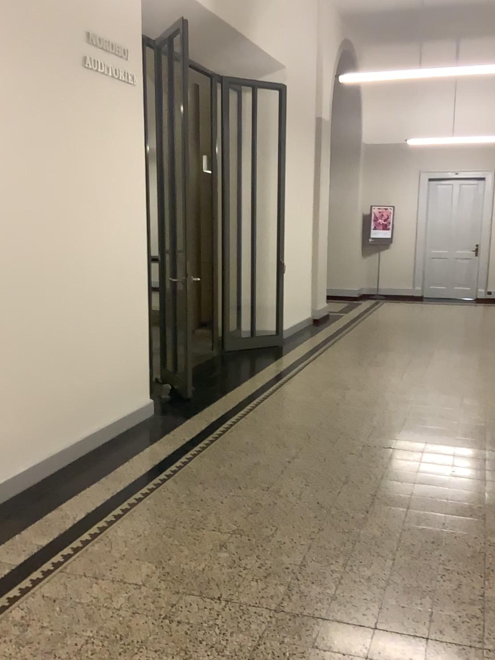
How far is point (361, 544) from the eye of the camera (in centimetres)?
342

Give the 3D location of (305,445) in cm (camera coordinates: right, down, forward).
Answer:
(40, 80, 489)

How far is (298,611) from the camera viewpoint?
2.84 m

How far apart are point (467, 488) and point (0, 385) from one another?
107 inches

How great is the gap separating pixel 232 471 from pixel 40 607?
1.74 m

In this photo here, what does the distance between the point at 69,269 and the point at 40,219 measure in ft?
1.36

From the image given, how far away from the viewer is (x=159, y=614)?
2.81m

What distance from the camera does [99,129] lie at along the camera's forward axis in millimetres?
4628

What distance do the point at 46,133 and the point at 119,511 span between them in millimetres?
2187

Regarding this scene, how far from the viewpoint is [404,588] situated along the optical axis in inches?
118

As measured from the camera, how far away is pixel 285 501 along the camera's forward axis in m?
3.96

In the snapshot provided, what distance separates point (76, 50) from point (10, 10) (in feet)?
1.99

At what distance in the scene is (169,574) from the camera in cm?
314

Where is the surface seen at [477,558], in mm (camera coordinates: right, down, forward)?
(1074, 1062, 3274)

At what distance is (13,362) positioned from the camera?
3.96 meters

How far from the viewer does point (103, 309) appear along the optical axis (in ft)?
15.9

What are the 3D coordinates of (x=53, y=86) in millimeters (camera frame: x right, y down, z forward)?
(-1128, -1412, 4147)
